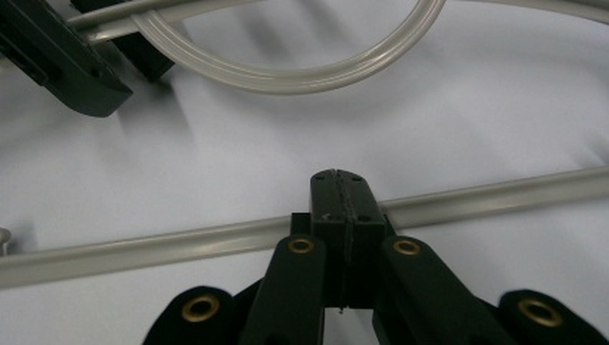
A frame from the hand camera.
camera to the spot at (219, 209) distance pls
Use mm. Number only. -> 126
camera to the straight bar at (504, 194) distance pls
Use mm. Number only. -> 125
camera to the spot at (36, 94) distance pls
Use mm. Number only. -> 158
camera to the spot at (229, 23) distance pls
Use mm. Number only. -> 176
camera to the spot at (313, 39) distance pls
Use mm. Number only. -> 168
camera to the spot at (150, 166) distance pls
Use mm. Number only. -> 136
